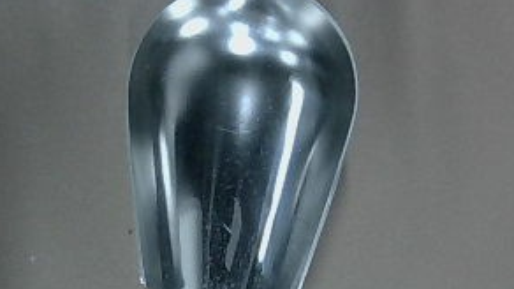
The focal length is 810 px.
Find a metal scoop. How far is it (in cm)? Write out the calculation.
Location: (242, 76)
Endpoints: (138, 50), (349, 50)
Apparent size = 349 − 138 = 211 px
True size ≈ 8.7 cm
Distance = focal length × true size / apparent size = 810 × 8.7 / 211 = 33.4 cm
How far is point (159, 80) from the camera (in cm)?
33.8
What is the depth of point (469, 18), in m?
0.386
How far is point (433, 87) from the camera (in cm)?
38.4
